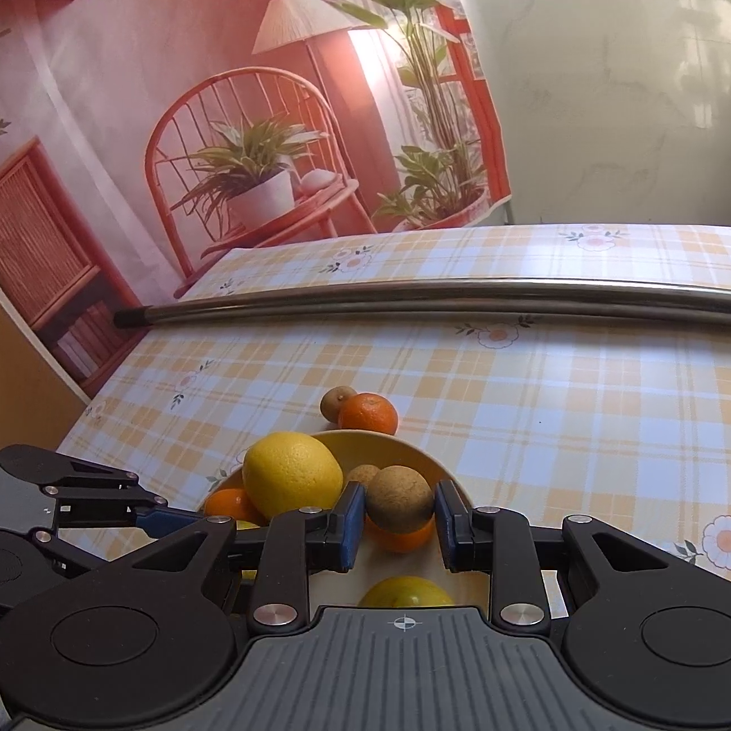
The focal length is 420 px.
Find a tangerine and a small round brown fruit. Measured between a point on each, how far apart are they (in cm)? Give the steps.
Tangerine: pixel (370, 412), depth ≈ 25.8 cm
Small round brown fruit: pixel (339, 394), depth ≈ 28.3 cm
Difference in the image plane ≈ 2.5 cm
Depth difference = 28.3 - 25.8 = 2.5 cm
Total distance = sqrt(difference in the image plane^2 + depth difference^2) = sqrt(2.5^2 + 2.5^2) = 3.5 cm
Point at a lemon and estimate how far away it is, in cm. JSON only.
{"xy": [289, 470], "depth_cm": 21.1}
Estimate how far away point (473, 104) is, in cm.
91.0
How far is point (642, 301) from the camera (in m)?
0.259
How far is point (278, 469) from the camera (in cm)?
21.2
